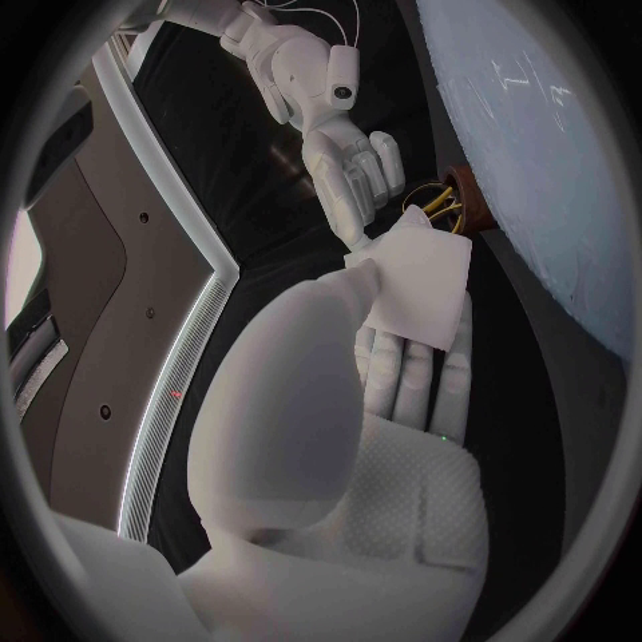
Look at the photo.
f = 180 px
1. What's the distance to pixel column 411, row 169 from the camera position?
0.830 m.
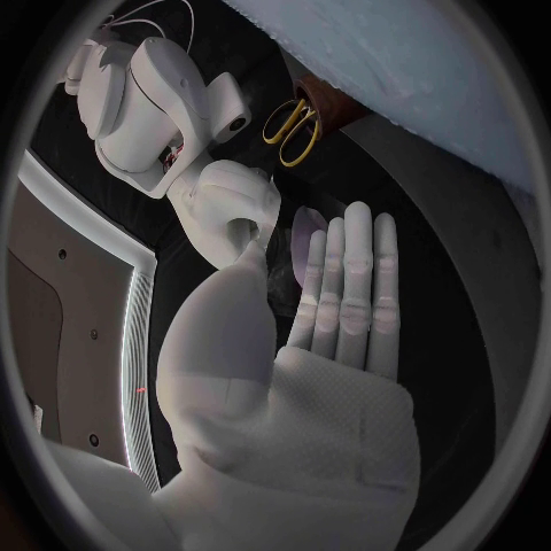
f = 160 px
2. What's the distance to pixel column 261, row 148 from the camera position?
0.887 m.
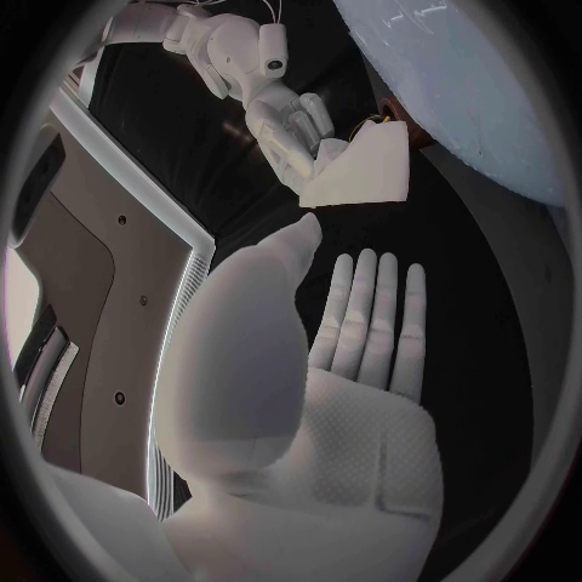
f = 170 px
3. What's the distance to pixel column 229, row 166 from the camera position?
1.038 m.
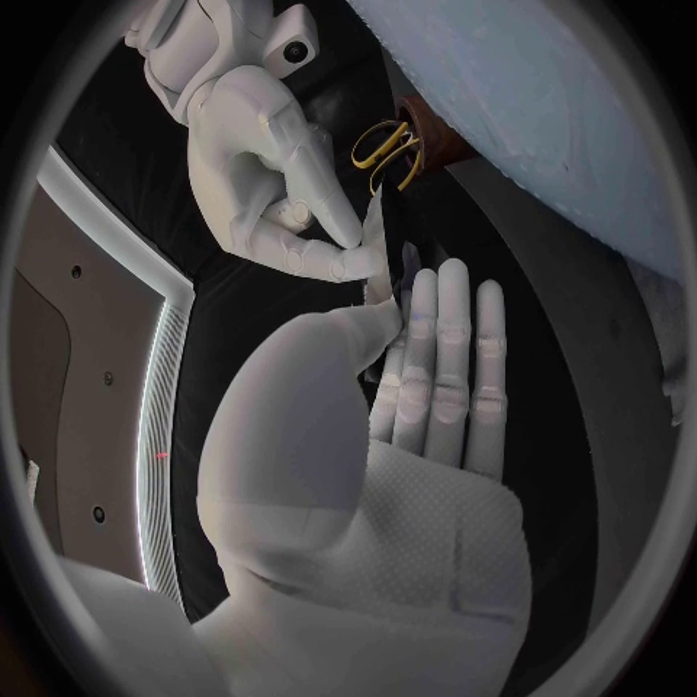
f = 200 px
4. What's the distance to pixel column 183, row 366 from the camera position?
1.013 m.
